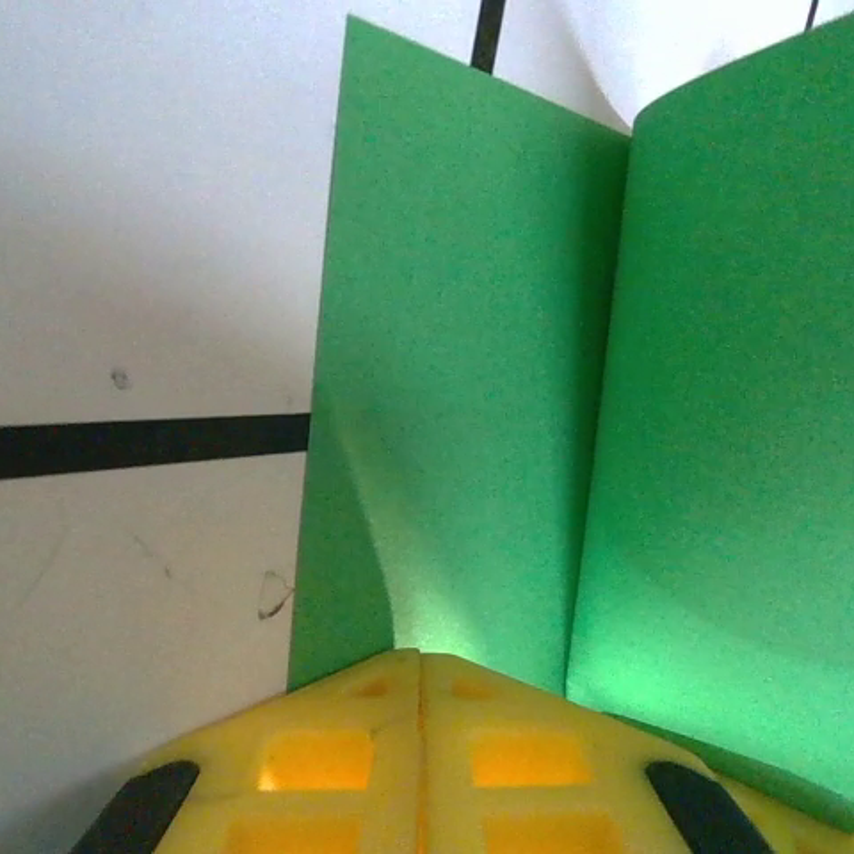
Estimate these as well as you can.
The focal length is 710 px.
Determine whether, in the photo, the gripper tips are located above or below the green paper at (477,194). Below.
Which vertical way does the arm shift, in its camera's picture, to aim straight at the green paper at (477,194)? Up.
